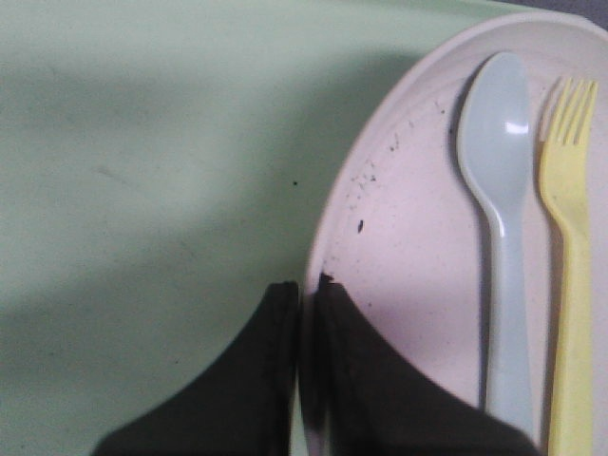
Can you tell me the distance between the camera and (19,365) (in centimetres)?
14.5

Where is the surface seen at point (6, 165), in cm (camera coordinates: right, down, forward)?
(-9.7, -1.3, 15.3)

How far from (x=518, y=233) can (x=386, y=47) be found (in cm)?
11.3

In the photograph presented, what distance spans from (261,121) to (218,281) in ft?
0.226

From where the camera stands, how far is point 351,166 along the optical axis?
13.5 centimetres

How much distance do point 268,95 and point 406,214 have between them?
82 millimetres

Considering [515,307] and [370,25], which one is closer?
[515,307]

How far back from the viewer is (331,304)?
0.106 meters

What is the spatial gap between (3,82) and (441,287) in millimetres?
167

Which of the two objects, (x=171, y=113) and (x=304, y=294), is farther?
(x=171, y=113)

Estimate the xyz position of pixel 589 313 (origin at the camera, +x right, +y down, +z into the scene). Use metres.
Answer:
(0.116, 0.044, 0.191)

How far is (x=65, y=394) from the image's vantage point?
14.8 centimetres

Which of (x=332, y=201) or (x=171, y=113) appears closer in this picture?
(x=332, y=201)

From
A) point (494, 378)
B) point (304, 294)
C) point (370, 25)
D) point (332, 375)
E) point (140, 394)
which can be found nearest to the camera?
point (332, 375)

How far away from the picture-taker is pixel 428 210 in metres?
0.166

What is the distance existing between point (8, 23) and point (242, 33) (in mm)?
86

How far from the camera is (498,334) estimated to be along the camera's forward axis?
0.178m

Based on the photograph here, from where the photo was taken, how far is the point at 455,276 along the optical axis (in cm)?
17.3

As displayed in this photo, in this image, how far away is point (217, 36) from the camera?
19.6 cm

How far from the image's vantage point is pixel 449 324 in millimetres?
171

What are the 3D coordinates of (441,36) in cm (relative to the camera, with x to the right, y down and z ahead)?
(7.4, -9.3, 25.6)

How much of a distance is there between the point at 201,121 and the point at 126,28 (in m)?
0.044

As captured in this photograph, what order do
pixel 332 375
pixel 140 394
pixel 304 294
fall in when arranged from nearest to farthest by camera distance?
pixel 332 375, pixel 304 294, pixel 140 394
